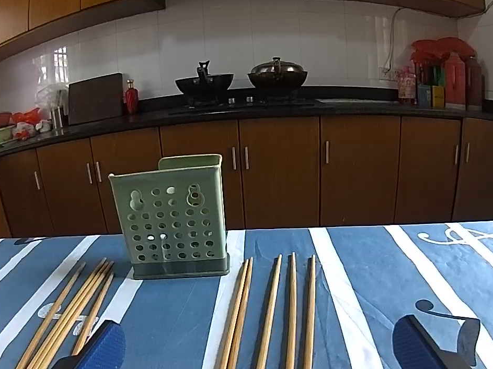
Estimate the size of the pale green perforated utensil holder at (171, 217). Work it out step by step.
Real size ≈ 15.2 cm
Edges: (164, 157), (173, 276)
Size in the image = √((173 - 164)² + (276 - 157)²) = 119 px
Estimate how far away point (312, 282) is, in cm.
37.4
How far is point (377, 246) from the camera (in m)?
0.46
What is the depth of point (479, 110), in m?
1.51
